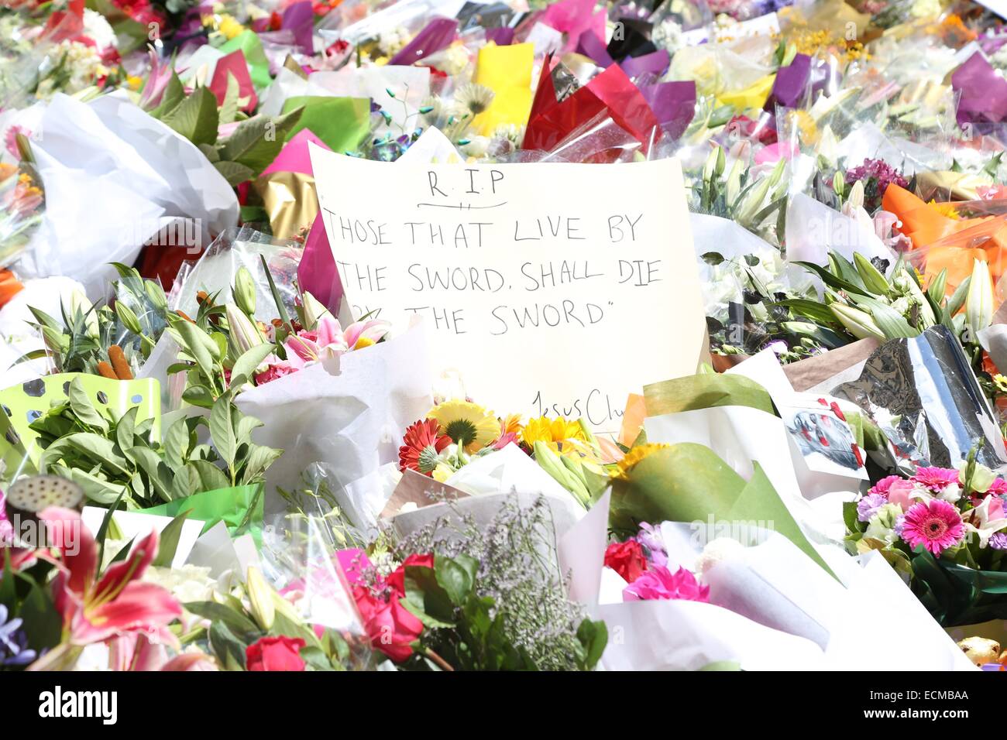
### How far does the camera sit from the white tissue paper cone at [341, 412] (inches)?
74.5 inches

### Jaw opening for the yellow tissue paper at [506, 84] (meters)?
0.118 meters

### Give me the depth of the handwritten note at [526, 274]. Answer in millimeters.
2195 millimeters

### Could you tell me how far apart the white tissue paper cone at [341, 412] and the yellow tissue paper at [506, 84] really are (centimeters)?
134.8 centimeters

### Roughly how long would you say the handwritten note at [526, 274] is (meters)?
0.597 meters

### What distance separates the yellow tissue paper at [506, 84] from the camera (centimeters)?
304.9 centimeters

